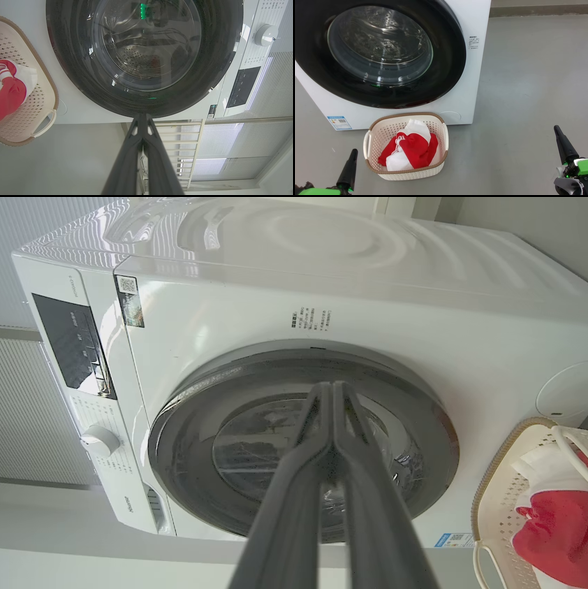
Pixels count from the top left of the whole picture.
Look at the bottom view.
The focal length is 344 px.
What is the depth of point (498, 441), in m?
0.549
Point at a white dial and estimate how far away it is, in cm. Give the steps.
Location: (98, 440)
Edge pixels: (87, 429), (112, 453)
Span in the image = √((112 - 87)² + (453 - 429)²) = 35 px
Physical span ≈ 5.5 cm
Distance = focal length × physical span / span in the image = 344 × 5.5 / 35 = 54.1 cm
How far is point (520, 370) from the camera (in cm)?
46.8
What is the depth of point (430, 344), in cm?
44.4
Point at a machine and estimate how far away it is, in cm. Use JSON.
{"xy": [364, 295], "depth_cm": 41.2}
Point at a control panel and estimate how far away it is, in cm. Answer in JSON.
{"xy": [74, 344], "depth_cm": 45.6}
